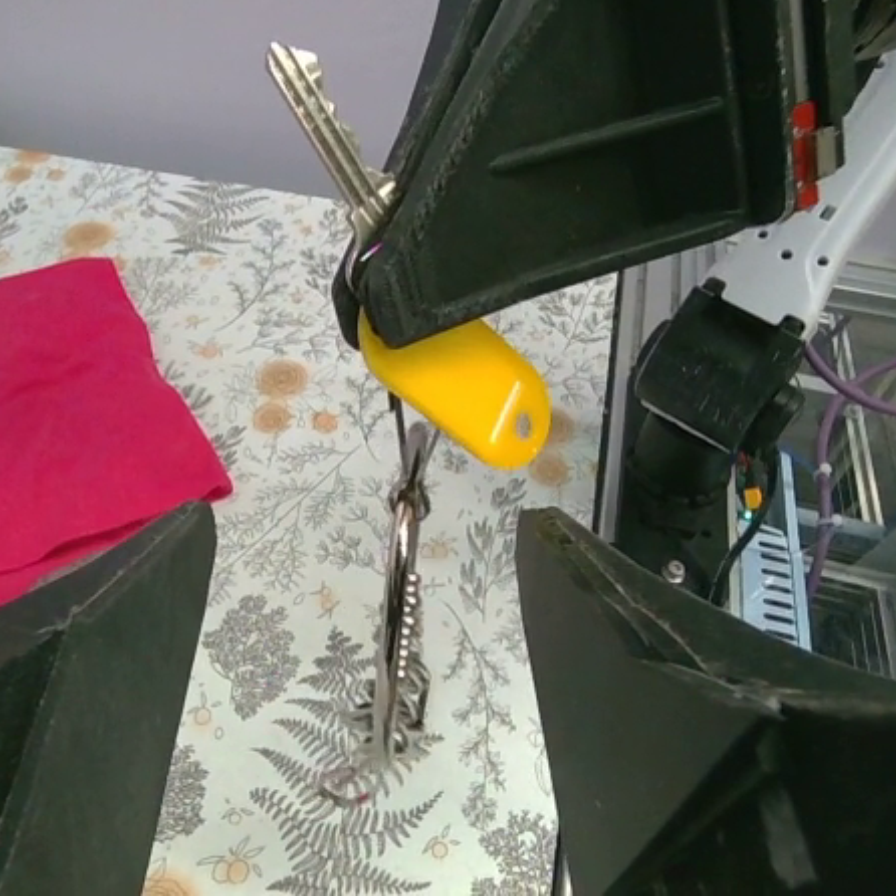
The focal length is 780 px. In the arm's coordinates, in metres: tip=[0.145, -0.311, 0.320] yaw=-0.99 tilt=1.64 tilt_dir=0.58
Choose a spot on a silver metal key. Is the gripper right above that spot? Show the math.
Silver metal key: pixel (310, 111)
Going straight down, the gripper lands: below the picture
Gap right in the picture ≈ -0.009 m
Gap up in the picture ≈ 0.035 m
Picture right, in the arm's axes = (cos(yaw), sin(yaw)) = (cos(-0.99), sin(-0.99)) = (0.549, -0.836)
Picture up, in the arm's axes = (-sin(yaw), cos(yaw)) = (0.836, 0.549)
Move = gap right × picture right + gap up × picture up = -0.009 × (0.549, -0.836) + 0.035 × (0.836, 0.549) = (0.024, 0.027) m
Goal = tip + move = (0.145, -0.311) + (0.024, 0.027) = (0.169, -0.284) m
Length of the move = √(0.024² + 0.027²) = 0.036 m
Lined up (within 0.02 m)? 0.036 ≥ 0.02, so no
